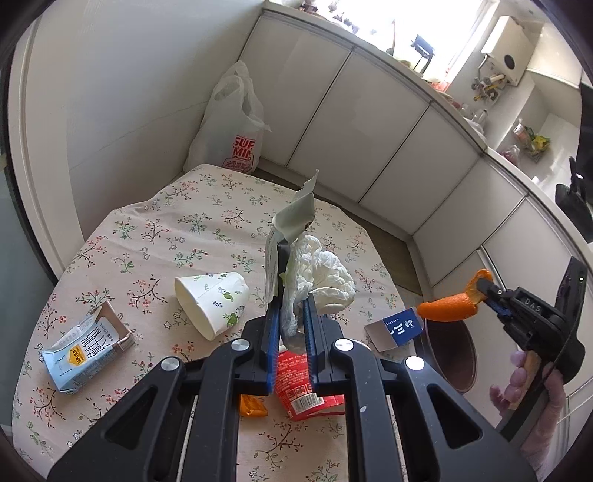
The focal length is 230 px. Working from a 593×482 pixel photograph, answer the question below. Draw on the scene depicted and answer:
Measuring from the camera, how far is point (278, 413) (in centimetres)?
22.2

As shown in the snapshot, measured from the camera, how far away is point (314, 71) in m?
0.716

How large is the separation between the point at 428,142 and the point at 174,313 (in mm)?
1128

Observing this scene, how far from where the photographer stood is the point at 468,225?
0.821m

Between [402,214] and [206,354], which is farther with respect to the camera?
[402,214]

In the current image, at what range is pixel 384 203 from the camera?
110.7 cm

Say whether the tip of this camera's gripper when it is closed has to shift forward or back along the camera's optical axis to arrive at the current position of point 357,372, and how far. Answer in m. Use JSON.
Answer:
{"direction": "back", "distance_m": 0.071}

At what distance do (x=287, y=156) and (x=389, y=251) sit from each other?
0.703 meters

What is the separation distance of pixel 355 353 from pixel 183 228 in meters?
0.355

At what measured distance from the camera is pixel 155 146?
1.737 feet

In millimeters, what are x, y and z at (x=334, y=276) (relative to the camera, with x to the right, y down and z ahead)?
(24, 18, 131)

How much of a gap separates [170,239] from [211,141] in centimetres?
57.4

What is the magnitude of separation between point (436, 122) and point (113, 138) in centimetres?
116.5

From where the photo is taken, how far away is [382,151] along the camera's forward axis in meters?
0.922

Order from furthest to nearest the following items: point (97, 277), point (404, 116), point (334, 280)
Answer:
point (404, 116) > point (97, 277) > point (334, 280)

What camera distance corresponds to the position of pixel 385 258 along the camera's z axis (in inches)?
41.71

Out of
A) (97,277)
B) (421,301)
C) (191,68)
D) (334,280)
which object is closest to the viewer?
(334,280)

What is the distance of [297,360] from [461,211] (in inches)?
43.26

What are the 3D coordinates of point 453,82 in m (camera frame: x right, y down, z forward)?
(1.105, -1.117, 0.955)

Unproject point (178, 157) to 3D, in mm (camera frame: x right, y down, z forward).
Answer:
(-415, -323, 715)

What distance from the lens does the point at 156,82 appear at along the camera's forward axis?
36.5 centimetres

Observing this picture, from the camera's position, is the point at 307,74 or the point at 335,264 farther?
the point at 307,74

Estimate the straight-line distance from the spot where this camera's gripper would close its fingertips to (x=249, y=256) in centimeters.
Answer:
25.0

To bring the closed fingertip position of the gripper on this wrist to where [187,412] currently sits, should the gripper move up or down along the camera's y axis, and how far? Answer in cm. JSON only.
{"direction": "down", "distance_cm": 1.9}

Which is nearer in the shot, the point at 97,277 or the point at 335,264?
the point at 335,264

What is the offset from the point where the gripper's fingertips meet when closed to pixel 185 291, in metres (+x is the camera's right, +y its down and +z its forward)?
(-0.126, 0.020, 0.114)

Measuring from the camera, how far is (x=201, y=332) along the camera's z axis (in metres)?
0.244
